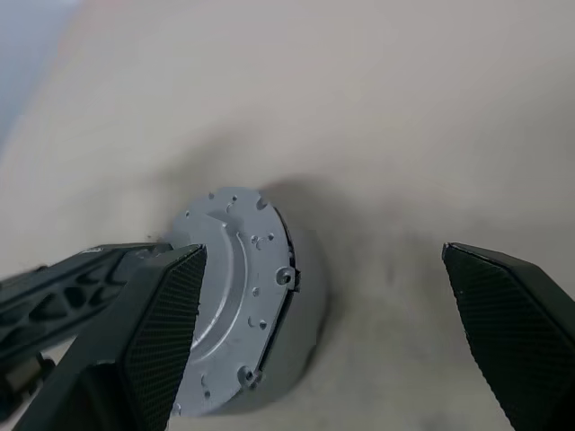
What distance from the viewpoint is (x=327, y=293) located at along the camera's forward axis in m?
0.152

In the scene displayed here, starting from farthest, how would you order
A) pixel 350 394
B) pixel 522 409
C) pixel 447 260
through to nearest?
pixel 350 394
pixel 447 260
pixel 522 409

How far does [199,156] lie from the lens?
0.237m

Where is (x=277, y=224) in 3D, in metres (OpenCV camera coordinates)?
(-0.002, 0.003, 0.130)

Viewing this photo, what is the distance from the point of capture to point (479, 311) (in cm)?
8.3

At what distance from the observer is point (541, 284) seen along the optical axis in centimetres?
7.0

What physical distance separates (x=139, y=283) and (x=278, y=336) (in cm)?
6.1

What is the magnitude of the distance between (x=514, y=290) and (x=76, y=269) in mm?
133

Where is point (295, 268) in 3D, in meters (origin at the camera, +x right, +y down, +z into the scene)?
(0.004, 0.018, 0.123)

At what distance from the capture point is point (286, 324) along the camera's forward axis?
0.403 feet

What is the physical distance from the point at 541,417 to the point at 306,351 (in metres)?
0.093

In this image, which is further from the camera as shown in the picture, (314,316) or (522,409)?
(314,316)

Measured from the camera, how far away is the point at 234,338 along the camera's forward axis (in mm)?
123

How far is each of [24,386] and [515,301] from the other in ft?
0.545

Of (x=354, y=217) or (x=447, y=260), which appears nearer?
(x=447, y=260)

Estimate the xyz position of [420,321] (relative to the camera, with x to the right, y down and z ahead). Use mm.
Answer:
(49, 38, 126)

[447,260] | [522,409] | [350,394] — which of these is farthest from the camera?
[350,394]

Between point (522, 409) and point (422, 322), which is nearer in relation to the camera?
point (522, 409)

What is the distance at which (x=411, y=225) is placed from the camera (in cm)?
13.9

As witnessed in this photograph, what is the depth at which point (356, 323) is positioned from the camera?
0.463 feet

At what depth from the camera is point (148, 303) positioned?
6.5cm

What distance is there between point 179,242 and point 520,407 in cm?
12.4
